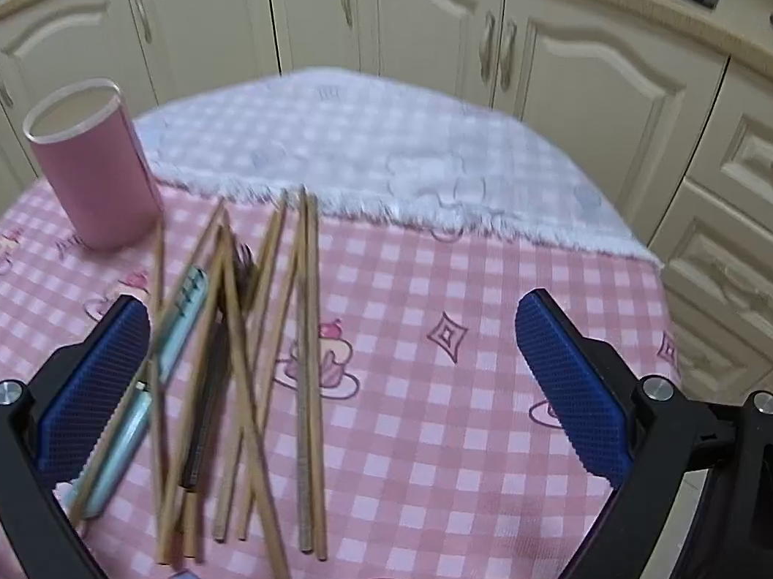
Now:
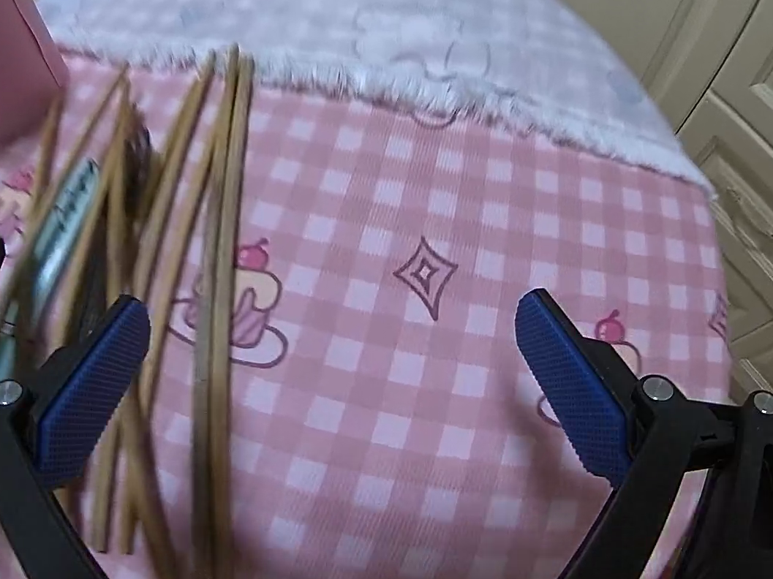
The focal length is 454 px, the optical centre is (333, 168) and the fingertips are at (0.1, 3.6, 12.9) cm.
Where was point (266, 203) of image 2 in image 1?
[337, 296]
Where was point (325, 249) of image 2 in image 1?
[379, 323]
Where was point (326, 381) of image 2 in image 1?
[386, 405]
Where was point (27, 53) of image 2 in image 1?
[138, 182]
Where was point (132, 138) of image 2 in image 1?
[234, 253]
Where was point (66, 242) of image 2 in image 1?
[185, 325]
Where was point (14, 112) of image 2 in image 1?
[124, 228]
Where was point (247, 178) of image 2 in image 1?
[321, 280]
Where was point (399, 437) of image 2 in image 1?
[438, 437]
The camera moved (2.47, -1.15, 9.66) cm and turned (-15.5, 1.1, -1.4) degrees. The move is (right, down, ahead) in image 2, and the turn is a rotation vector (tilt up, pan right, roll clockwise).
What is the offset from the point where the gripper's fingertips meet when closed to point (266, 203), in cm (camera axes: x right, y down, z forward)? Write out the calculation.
Same point in image 1: (337, 296)
Lens distortion: small
Without the rotation = (337, 296) rotated by (15.5, -1.1, 1.4) degrees = (327, 170)
Disparity in x = 327 - 266 = 61 px
Pixels from centre = 327 - 333 = -6 px
Depth = (focal length * move right - pixels from centre * move ahead) / disparity = (454 * 2.47 - (-6) * 9.66) / 61 = (1121.38 - (-57.96)) / 61 = 1179.34 / 61 = 19.3 cm
Right of the camera = (x - centre x) * depth / focal length = (266 - 333) * 19.3 / 454 = -2.8 cm
Down from the camera = (y - centre y) * depth / focal length = (203 - 168) * 19.3 / 454 = 1.5 cm
Offset = (right, down, depth) - fingertips = (-2.8, 1.5, 19.3) - (0.1, 3.6, 12.9) = (-2.9, -2.1, 6.4) cm
If I closed now, would that point be between the fingertips? no
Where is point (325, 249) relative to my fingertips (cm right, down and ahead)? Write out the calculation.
Same point in image 1: (379, 323)
Lens distortion: too large to triangulate
Estimated depth ≈ 18.4 cm
Right of the camera = (x - centre x) * depth / focal length = (325 - 333) * 18.4 / 454 = -0.3 cm
Down from the camera = (y - centre y) * depth / focal length = (249 - 168) * 18.4 / 454 = 3.3 cm
Offset = (right, down, depth) - fingertips = (-0.3, 3.3, 18.4) - (0.1, 3.6, 12.9) = (-0.4, -0.3, 5.5) cm
If I closed now, would that point be between the fingertips? no
